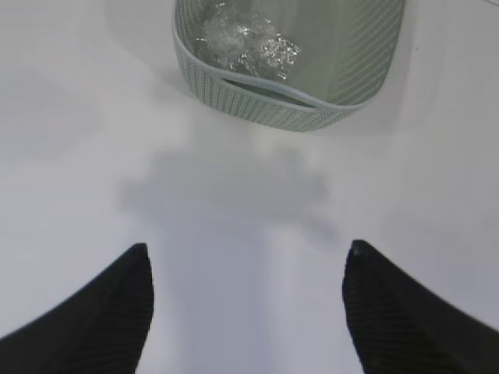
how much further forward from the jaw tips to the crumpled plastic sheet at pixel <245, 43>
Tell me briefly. Something like 23.0 cm.
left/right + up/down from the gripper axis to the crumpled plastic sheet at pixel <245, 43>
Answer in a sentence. It's 0.3 cm to the right and 4.0 cm up in the gripper's frame.
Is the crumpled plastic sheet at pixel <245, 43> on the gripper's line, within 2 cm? no
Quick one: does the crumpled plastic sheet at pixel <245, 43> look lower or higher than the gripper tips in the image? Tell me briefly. The crumpled plastic sheet at pixel <245, 43> is higher in the image.
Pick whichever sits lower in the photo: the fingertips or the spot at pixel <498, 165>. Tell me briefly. In the photo, the fingertips appear lower than the spot at pixel <498, 165>.
